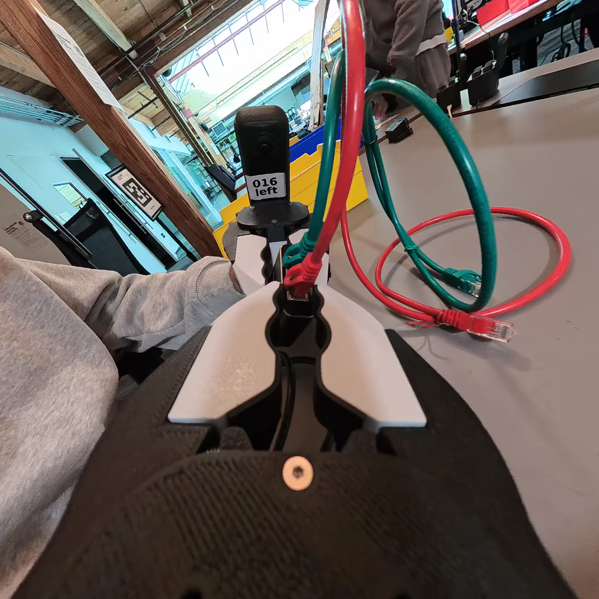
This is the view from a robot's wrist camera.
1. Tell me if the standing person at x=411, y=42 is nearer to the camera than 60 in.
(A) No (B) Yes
B
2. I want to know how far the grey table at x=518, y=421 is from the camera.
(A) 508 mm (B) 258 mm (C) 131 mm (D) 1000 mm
C
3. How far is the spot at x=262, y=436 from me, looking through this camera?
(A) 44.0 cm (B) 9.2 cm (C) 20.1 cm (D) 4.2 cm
C
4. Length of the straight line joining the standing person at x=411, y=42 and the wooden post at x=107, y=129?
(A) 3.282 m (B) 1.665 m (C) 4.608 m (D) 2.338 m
B
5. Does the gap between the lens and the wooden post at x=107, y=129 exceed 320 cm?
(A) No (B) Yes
A
